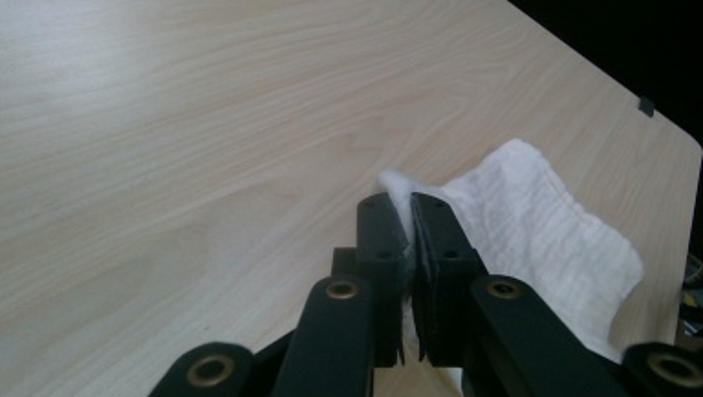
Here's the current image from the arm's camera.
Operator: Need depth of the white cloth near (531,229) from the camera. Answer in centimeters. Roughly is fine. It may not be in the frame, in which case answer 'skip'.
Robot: 27 centimetres
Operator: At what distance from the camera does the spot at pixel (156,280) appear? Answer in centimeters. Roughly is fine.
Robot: 18 centimetres
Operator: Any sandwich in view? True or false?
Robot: false
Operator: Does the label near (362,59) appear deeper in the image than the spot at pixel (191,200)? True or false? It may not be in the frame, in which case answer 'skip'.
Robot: skip
